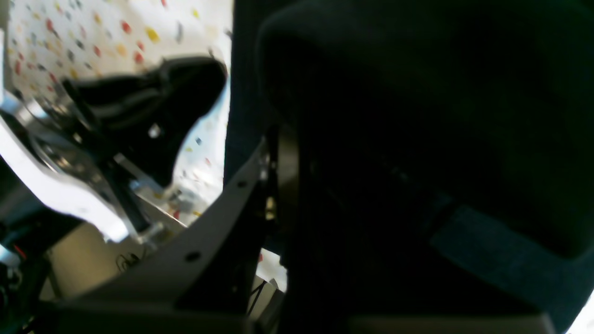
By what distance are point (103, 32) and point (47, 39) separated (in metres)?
0.099

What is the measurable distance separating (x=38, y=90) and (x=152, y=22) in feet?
0.748

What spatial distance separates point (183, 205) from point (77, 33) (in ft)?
0.640

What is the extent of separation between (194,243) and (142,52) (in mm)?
220

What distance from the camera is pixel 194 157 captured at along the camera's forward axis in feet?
0.767

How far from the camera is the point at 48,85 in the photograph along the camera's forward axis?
29.3 cm

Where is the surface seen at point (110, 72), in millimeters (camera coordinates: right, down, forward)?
(-178, -91, 241)

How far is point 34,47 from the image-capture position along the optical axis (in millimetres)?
281

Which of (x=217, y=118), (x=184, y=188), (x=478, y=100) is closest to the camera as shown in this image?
(x=478, y=100)

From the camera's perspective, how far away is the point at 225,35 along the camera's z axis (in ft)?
0.584

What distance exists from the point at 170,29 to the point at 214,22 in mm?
44

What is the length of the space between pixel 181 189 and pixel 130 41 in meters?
0.139

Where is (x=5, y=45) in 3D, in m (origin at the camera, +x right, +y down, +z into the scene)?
(-0.359, -0.150, 0.304)

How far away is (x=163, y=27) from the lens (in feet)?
0.649

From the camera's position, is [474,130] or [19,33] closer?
[474,130]

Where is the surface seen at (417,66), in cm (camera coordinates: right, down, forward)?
(5.9, -4.9, 12.4)

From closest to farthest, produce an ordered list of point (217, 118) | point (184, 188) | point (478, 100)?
point (478, 100), point (217, 118), point (184, 188)

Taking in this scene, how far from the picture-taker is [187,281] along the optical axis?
0.049m

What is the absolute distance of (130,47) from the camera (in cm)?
21.9

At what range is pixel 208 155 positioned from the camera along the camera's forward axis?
226 millimetres

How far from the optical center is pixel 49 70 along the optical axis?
0.282m

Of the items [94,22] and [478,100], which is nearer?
[478,100]
